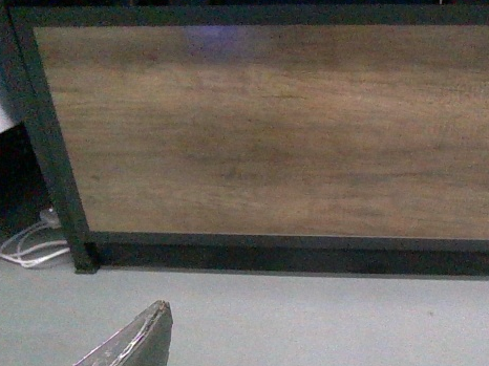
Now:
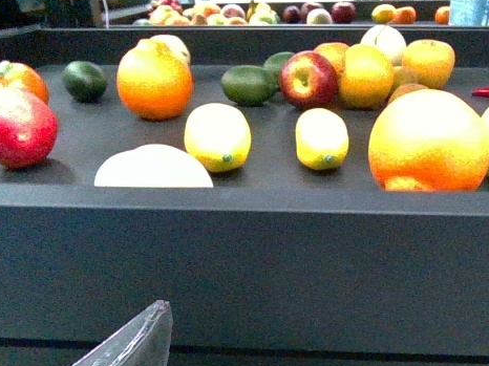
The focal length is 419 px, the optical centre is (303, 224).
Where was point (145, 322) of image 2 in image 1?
on the gripper
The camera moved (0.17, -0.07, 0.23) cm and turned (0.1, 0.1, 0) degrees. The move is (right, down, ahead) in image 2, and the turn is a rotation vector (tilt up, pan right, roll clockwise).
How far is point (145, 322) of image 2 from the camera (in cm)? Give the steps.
Same point in image 1: it moves with the camera, so can't triangulate
Depth ≈ 8.7 cm
